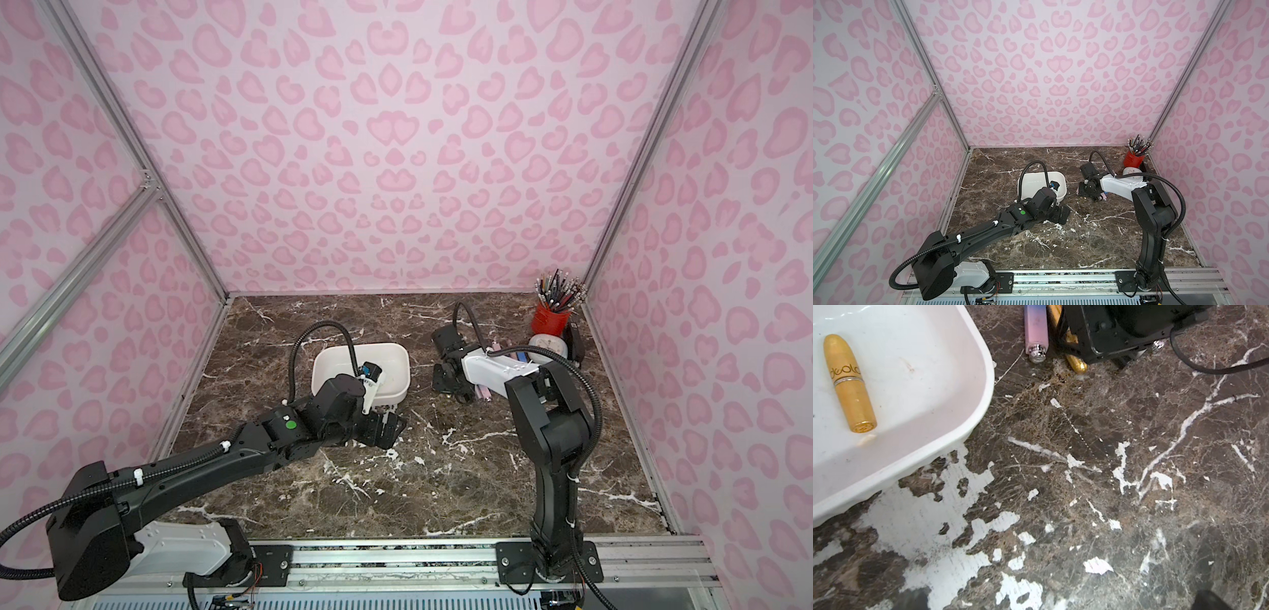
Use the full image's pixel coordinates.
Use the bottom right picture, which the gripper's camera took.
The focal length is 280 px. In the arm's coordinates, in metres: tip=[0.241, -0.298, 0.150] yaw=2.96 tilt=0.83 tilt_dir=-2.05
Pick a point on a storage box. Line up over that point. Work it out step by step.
Storage box: pixel (913, 328)
Where the gripper would land: (1008, 568)
Offset right in the picture ≈ -0.094 m
Offset up in the picture ≈ 0.188 m
Picture right, in the arm's axes = (cos(yaw), sin(yaw)) = (cos(2.96), sin(2.96)) = (-0.984, 0.181)
Picture up, in the arm's axes = (-sin(yaw), cos(yaw)) = (-0.181, -0.984)
Move = offset right × picture right + offset up × picture up = -0.094 × (-0.984, 0.181) + 0.188 × (-0.181, -0.984) = (0.058, -0.202) m
Target = tip + move = (0.241, -0.298) + (0.058, -0.202) = (0.299, -0.500) m
Distance to move = √(0.058² + (-0.202)²) = 0.210 m
Lined up to begin with (within 0.02 m)? 0.210 ≥ 0.02, so no
